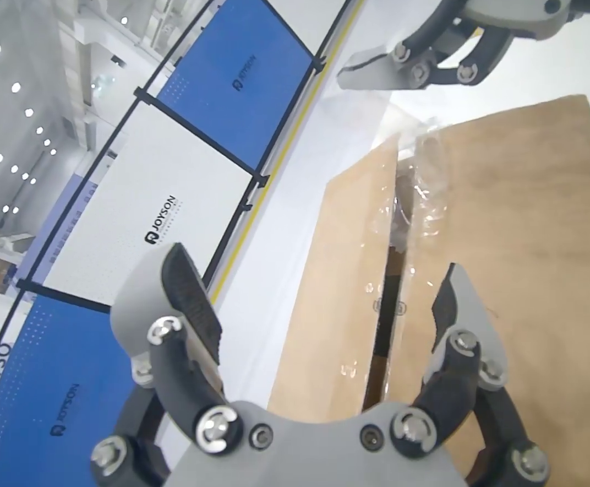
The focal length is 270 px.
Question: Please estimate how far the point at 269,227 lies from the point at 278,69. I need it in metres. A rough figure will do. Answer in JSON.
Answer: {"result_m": 1.62}

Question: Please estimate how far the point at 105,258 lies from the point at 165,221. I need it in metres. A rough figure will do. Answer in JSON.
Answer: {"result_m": 0.47}

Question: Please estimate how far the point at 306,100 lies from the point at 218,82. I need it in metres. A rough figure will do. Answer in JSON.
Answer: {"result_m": 0.89}

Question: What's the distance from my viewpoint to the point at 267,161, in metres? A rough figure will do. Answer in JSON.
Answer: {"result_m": 2.58}

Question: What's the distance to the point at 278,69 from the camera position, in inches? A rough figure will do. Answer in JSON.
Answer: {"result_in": 101}

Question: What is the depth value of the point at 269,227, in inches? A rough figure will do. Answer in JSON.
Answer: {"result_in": 82}

